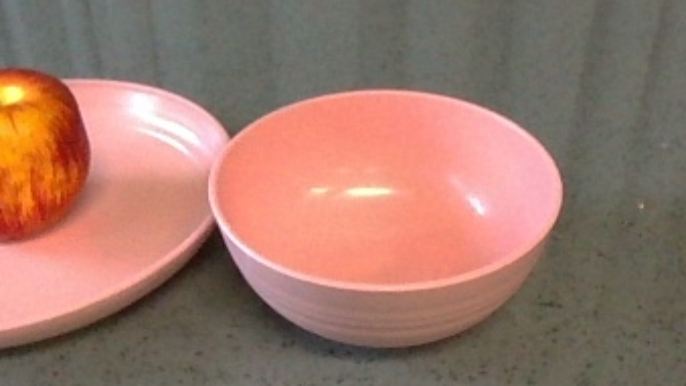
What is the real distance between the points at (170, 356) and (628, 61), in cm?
36.3
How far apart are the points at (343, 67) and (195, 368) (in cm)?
26.5
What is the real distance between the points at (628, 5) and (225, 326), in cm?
43.9
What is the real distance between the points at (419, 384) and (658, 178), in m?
0.190
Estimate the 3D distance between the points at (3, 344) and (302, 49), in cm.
29.7
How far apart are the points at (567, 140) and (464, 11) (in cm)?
19.6
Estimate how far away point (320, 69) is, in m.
0.510
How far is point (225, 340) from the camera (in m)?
0.308
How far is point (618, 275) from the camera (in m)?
0.341
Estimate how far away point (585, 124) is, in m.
0.448
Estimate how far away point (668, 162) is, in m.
0.416
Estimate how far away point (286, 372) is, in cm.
29.4
